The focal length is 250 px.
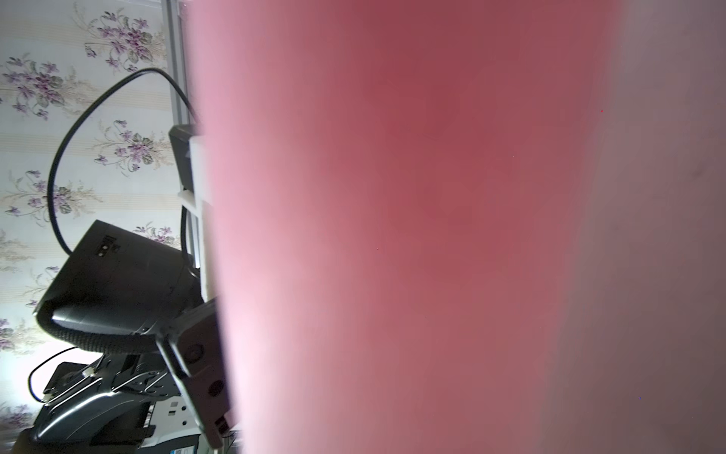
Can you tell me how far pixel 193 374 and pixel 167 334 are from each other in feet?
0.07

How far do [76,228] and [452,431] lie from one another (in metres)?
0.93

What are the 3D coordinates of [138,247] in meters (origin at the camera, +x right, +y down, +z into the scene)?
(-0.148, 0.014, 0.166)

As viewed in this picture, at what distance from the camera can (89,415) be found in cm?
28.9

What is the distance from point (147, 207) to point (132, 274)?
0.65m

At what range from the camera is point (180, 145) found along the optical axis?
124 mm

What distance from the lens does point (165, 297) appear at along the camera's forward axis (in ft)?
0.58

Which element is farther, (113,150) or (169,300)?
(113,150)

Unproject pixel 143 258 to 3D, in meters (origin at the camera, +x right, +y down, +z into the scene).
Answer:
(-0.146, 0.020, 0.167)

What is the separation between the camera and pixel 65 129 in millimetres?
582

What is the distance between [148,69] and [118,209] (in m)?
0.33

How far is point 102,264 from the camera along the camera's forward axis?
0.16 m

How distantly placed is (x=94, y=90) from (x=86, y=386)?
64.1cm

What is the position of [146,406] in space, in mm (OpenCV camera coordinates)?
(-305, 234, 352)

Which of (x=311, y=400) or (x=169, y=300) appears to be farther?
(x=169, y=300)

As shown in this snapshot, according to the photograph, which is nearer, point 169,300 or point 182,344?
point 182,344

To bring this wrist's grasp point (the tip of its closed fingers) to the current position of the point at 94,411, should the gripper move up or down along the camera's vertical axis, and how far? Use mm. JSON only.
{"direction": "down", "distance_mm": 147}

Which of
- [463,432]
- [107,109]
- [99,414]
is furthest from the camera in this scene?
[107,109]

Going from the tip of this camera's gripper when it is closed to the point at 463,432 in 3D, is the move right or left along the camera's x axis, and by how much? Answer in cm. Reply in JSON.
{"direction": "right", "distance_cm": 2.3}

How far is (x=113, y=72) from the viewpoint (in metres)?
0.58

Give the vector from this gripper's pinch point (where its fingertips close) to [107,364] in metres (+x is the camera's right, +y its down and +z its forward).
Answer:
(-0.241, 0.071, 0.142)

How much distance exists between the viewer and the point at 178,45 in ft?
1.91

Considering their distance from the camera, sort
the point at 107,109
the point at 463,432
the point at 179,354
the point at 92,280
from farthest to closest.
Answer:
the point at 107,109 → the point at 92,280 → the point at 179,354 → the point at 463,432

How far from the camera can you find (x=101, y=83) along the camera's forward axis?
581mm

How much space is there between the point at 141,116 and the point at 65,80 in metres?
0.14

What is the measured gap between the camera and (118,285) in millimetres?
161

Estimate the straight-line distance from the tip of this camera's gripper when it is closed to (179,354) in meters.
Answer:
0.09
